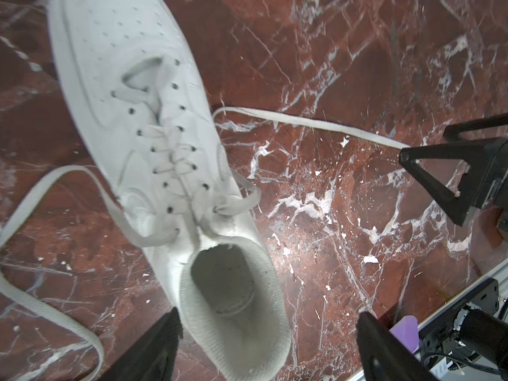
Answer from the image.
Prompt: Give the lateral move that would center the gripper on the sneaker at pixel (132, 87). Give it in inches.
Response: left: 3.2

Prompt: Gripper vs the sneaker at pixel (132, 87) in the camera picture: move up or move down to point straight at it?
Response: up

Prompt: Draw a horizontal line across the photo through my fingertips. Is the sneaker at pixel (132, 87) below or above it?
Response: above

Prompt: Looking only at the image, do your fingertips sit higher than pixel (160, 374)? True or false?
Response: true

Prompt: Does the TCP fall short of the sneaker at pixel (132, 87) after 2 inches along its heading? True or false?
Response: true

